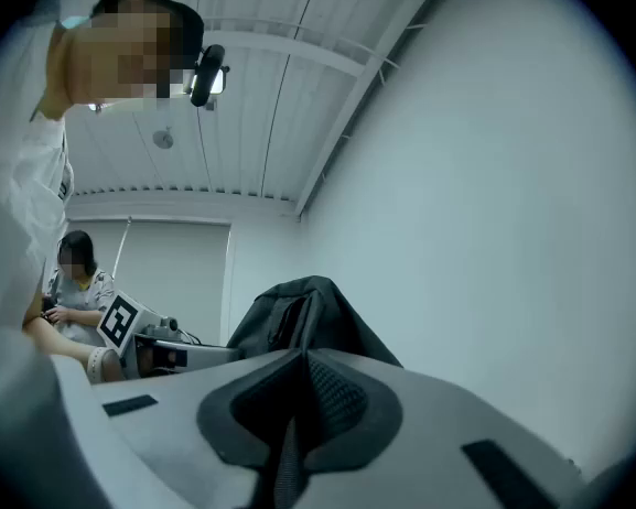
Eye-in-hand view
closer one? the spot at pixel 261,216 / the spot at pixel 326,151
The closer one is the spot at pixel 326,151.
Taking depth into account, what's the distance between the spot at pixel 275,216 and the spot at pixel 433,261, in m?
1.91 m or so.
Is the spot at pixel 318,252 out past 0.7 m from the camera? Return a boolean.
true
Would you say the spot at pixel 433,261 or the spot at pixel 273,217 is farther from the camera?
The farther one is the spot at pixel 273,217.
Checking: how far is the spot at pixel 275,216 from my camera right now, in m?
Depth: 2.13 m.
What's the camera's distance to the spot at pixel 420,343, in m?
The spot at pixel 420,343 sits about 0.61 m away.
